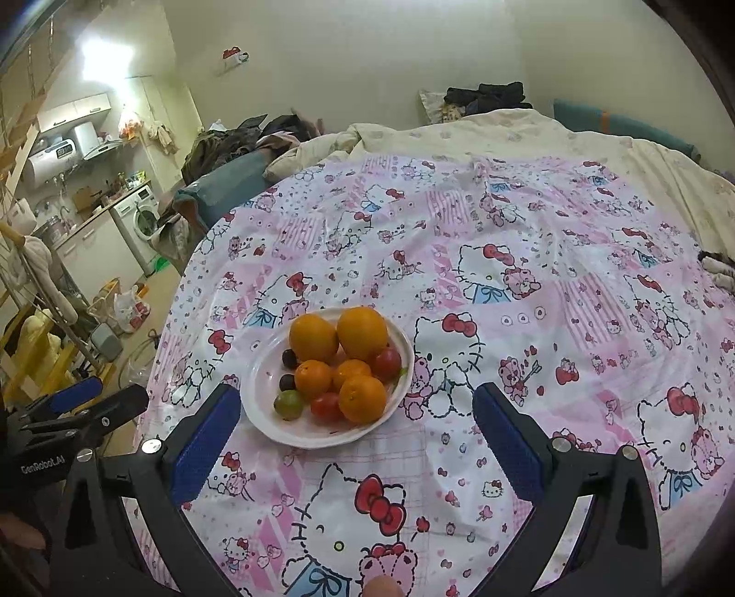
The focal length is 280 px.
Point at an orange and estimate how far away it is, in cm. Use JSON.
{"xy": [363, 398], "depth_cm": 23.9}
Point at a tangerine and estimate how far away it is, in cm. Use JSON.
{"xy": [312, 336], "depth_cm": 31.5}
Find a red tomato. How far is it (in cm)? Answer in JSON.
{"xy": [325, 409], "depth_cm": 26.3}
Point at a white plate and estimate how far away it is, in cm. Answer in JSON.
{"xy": [258, 390], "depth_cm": 30.7}
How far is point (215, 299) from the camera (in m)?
0.446
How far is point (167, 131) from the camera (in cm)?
207.3
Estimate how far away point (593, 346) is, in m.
0.227
